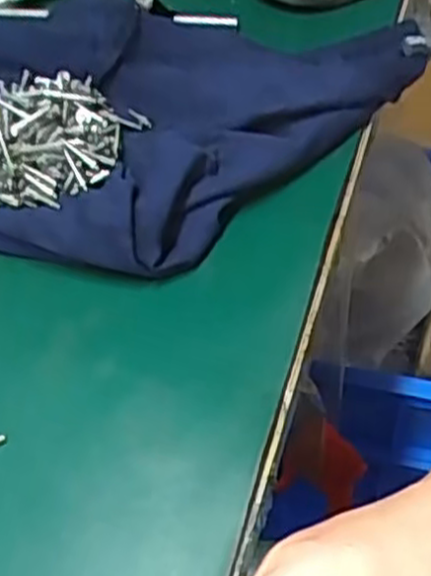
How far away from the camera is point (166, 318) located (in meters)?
0.376

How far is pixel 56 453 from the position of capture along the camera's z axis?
0.324 m

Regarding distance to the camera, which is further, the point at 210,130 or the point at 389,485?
the point at 389,485

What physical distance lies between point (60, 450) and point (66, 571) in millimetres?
55

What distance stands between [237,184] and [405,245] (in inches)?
11.35

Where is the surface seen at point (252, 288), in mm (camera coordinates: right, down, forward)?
(18, 1, 383)

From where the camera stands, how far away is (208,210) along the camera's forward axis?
41.0cm

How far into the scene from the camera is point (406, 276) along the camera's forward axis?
25.32 inches

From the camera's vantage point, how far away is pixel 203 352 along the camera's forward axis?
359 millimetres

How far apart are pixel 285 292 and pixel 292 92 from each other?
5.13 inches

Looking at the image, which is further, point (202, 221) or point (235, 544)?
point (202, 221)

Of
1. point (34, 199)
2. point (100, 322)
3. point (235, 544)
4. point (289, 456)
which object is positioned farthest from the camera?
point (289, 456)

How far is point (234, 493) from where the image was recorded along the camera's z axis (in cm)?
30.3

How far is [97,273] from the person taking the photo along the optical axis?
1.289 ft

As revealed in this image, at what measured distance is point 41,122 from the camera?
0.439 metres

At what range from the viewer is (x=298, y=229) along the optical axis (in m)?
0.406

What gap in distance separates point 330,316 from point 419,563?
17.18 inches

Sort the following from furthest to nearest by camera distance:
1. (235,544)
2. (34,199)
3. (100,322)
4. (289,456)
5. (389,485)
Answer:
(389,485), (289,456), (34,199), (100,322), (235,544)

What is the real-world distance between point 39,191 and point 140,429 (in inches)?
6.13

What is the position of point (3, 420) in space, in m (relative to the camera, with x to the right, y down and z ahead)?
(-0.094, 0.058, 0.339)

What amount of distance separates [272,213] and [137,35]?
15.7 centimetres

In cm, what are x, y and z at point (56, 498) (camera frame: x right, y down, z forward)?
(-6.5, 8.6, 31.0)
